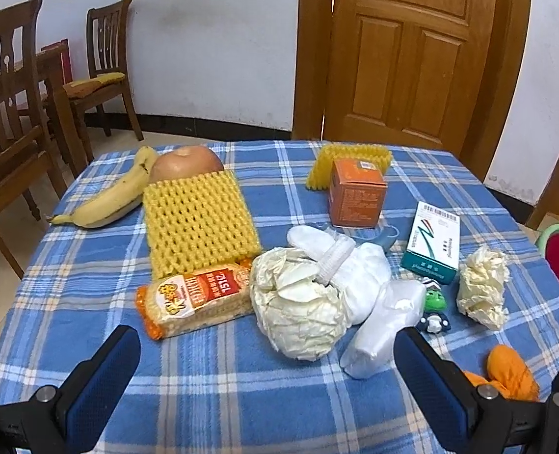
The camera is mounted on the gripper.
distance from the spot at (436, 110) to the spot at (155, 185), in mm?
approx 1511 millimetres
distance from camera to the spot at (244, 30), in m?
Roughly 1.198 metres.
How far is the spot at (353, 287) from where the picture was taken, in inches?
Estimated at 7.7 inches.
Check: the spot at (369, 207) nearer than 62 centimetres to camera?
Yes.
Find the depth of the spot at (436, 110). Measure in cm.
130.6 centimetres, roughly.
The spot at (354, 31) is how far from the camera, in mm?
The spot at (354, 31) sits about 1237 millimetres away.
